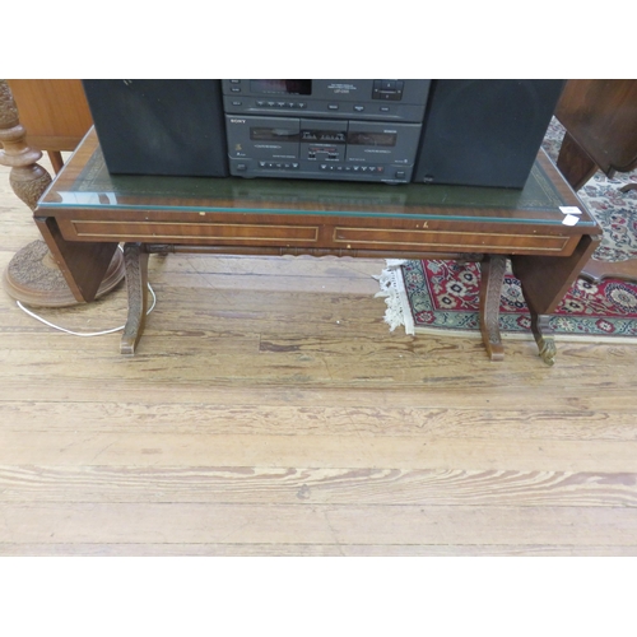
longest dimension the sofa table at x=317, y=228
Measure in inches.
38.1in, roughly.
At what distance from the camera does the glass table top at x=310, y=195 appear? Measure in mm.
The camera is 1093mm from the glass table top at x=310, y=195.
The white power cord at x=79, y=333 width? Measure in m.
I'd estimate 0.006m.
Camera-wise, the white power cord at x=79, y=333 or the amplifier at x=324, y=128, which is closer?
I'd say the amplifier.
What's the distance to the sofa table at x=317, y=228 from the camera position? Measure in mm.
Roughly 1083mm from the viewpoint.
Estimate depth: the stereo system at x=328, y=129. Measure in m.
I'd say 1.049m.
